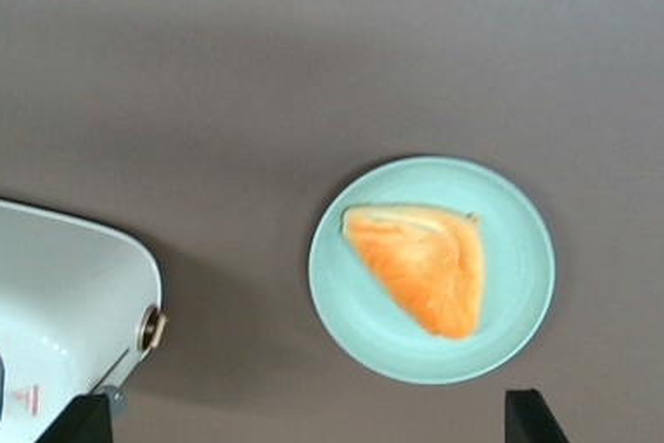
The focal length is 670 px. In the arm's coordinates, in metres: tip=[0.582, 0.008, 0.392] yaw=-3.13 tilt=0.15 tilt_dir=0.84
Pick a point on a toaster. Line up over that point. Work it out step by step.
Toaster: pixel (59, 289)
Going straight down, the gripper lands at: (396, 105)
Gap right in the picture: about -0.234 m
Gap up in the picture: about -0.110 m
Picture right, in the arm's axes = (cos(yaw), sin(yaw)) = (cos(-3.13), sin(-3.13)) = (-1.000, -0.012)
Picture up, in the arm's axes = (-sin(yaw), cos(yaw)) = (0.012, -1.000)
Move = gap right * picture right + gap up * picture up = -0.234 * (-1.000, -0.012) + (-0.110) * (0.012, -1.000) = (0.233, 0.113) m
Target = tip + move = (0.582, 0.008) + (0.233, 0.113) = (0.815, 0.121) m
Distance to move = sqrt(0.233^2 + 0.113^2) = 0.259 m
Lined up to begin with (within 0.02 m)? 0.259 >= 0.02, so no
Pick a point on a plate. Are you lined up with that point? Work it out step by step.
Plate: pixel (367, 324)
Going straight down, the gripper lands at: (396, 105)
Gap right in the picture: about -0.027 m
Gap up in the picture: about -0.191 m
Picture right, in the arm's axes = (cos(yaw), sin(yaw)) = (cos(-3.13), sin(-3.13)) = (-1.000, -0.012)
Picture up, in the arm's axes = (-sin(yaw), cos(yaw)) = (0.012, -1.000)
Move = gap right * picture right + gap up * picture up = -0.027 * (-1.000, -0.012) + (-0.191) * (0.012, -1.000) = (0.025, 0.191) m
Target = tip + move = (0.582, 0.008) + (0.025, 0.191) = (0.607, 0.199) m
Distance to move = sqrt(0.025^2 + 0.191^2) = 0.193 m
Lined up (within 0.02 m)? 0.193 >= 0.02, so no
